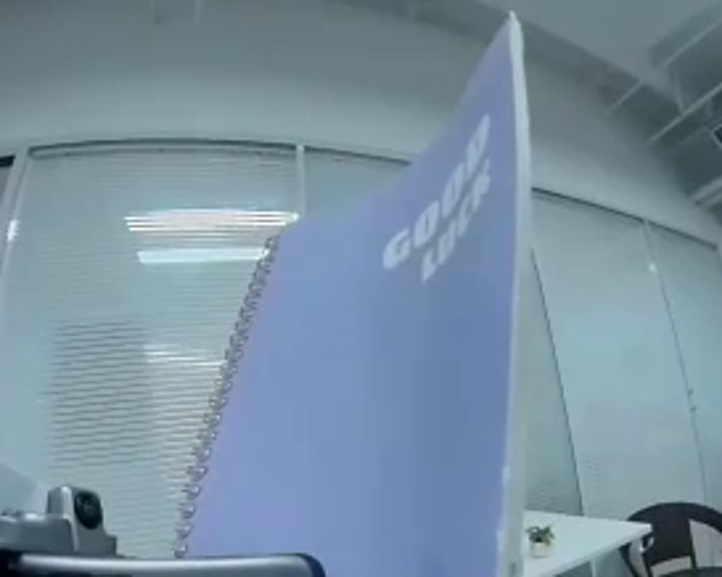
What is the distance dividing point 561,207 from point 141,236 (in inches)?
77.77

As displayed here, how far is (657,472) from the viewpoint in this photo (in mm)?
1525

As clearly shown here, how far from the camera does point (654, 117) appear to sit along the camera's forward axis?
264.9 cm

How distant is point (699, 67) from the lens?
6.947 ft

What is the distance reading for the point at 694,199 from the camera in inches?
102.60

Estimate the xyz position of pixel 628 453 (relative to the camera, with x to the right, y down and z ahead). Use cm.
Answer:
(128.1, 75.7, 152.3)

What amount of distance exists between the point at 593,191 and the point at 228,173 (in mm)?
1967

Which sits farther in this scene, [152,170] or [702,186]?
[702,186]

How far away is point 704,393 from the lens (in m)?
1.856

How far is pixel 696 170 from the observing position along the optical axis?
2721mm

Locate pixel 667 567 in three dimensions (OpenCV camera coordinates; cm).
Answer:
(135.2, 120.5, 114.6)

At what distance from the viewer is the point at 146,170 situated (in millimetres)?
1526

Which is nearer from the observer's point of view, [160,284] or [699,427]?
[160,284]

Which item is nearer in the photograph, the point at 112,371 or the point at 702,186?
the point at 112,371

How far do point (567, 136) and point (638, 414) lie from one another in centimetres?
175.2

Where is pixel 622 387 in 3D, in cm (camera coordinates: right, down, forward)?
(130.4, 45.1, 167.6)

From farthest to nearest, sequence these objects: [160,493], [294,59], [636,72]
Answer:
[636,72] → [294,59] → [160,493]

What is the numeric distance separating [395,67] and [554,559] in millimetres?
2285

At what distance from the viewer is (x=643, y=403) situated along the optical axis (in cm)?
167.9

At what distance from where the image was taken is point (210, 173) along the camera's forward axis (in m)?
1.585

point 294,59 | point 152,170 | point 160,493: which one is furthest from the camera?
point 294,59

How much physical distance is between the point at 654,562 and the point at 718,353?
5.609 ft

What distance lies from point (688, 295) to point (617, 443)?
54.33 inches
